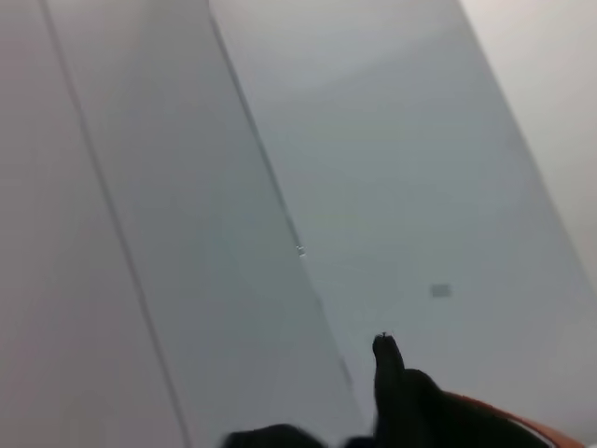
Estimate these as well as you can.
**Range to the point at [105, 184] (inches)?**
The depth is 26.8 in.

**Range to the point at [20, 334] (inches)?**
The depth is 21.0 in.

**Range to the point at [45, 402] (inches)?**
The depth is 21.0 in.

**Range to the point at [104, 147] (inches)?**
The depth is 28.2 in.

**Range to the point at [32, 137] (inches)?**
The depth is 24.1 in.

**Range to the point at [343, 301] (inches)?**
The depth is 39.4 in.

